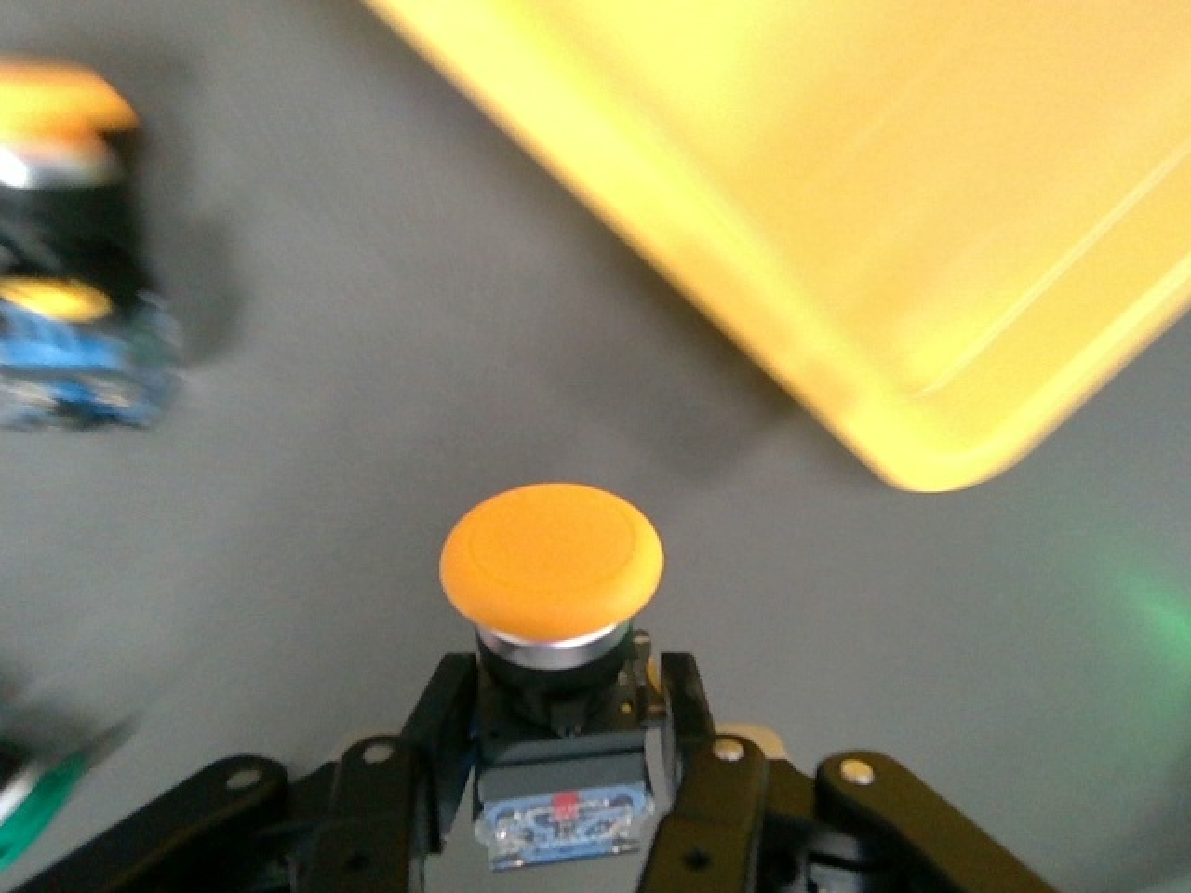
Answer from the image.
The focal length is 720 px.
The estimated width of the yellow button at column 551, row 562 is 3.9 cm.
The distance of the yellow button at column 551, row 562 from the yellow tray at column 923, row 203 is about 17.9 cm.
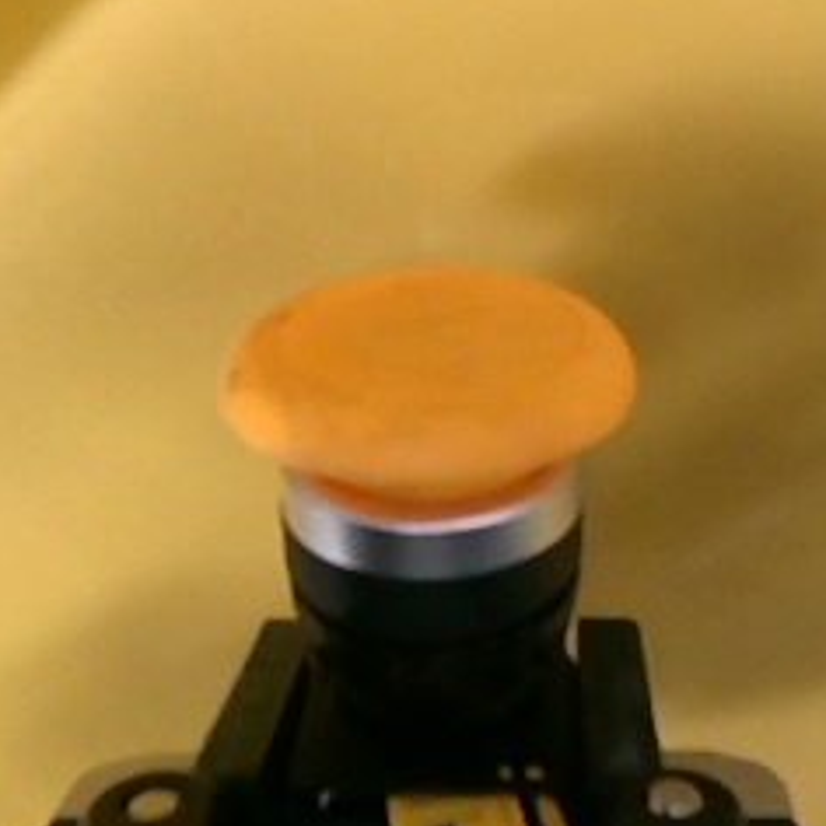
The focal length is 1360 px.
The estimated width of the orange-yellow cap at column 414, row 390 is 3.7 cm.
